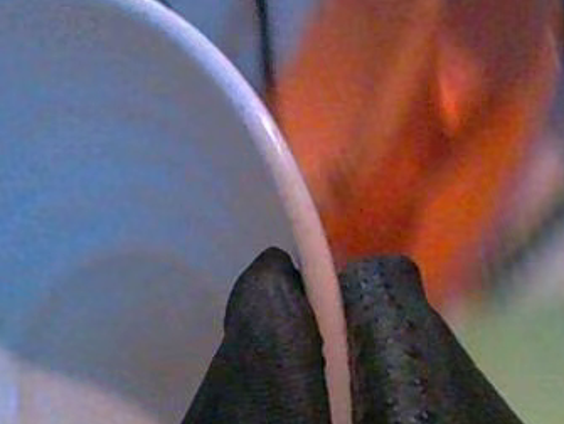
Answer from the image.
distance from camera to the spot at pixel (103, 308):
15.1 cm
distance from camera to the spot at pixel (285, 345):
7.1 cm
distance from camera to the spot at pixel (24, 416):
15.6 cm
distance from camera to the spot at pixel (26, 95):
13.5 cm
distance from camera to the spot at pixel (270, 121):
8.3 cm
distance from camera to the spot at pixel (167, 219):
13.7 cm
